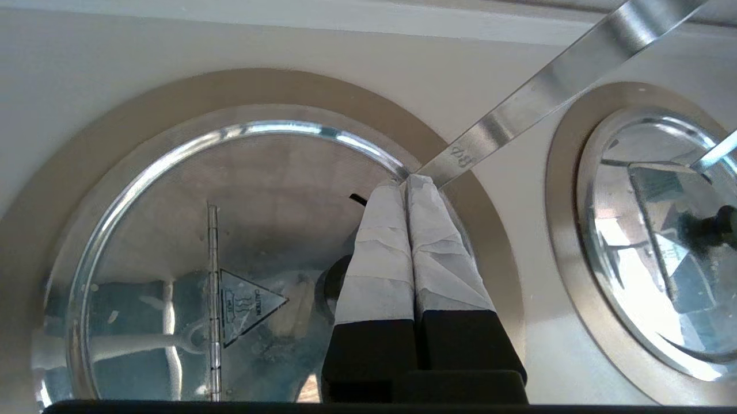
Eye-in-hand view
1. Point to any lid, then give the depth in centimetres.
x=230, y=229, 23 cm
